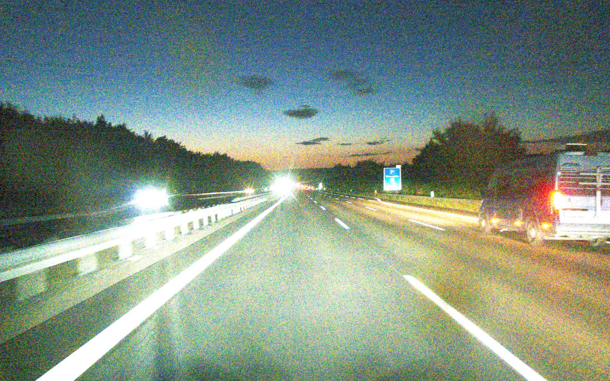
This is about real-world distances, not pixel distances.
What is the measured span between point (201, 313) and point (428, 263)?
5.83m

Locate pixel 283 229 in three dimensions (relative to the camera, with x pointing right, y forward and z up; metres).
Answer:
(-0.80, 19.76, -1.36)

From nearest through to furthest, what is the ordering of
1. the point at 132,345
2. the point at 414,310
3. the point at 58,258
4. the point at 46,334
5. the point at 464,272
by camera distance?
1. the point at 132,345
2. the point at 46,334
3. the point at 414,310
4. the point at 58,258
5. the point at 464,272

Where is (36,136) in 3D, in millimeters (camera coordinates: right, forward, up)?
(-28614, 57213, 5495)

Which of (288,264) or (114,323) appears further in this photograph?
(288,264)

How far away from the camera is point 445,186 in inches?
2258

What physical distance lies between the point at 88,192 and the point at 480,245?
58.5 meters

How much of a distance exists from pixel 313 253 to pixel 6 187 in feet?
153

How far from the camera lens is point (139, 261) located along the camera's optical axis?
1122cm

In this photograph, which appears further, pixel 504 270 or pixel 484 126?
pixel 484 126

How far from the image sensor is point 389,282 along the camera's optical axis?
28.9 feet

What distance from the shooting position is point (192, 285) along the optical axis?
28.0ft

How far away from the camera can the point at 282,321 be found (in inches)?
247

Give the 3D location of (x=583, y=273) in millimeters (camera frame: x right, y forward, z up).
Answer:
(5158, 9897, -1459)

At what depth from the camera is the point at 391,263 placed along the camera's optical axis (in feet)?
36.5

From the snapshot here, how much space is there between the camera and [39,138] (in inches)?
2310

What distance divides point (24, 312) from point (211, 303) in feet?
7.55

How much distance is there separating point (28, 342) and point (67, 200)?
191 ft

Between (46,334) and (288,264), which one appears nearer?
(46,334)

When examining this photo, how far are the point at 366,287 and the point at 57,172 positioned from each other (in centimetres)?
6115

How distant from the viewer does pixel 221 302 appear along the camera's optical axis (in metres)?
7.28

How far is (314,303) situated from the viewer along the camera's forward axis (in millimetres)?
7147

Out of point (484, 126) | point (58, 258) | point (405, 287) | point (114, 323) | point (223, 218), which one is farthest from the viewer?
point (484, 126)
